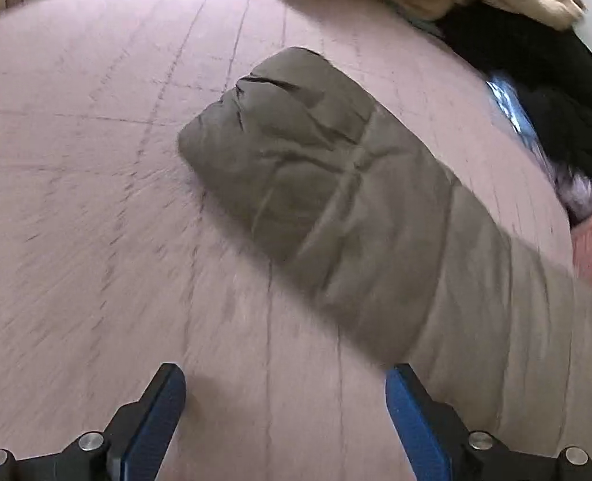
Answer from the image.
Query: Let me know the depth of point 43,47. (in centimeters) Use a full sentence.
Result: Point 43,47 appears at a camera distance of 15.6 cm.
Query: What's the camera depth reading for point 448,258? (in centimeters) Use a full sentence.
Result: Relative to the camera, point 448,258 sits at a depth of 18.9 cm.
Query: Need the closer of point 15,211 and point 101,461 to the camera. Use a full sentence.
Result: When point 15,211 and point 101,461 are compared by distance to the camera, the closer is point 101,461.
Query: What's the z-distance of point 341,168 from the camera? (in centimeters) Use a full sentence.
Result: The range from the camera to point 341,168 is 17.2 cm.
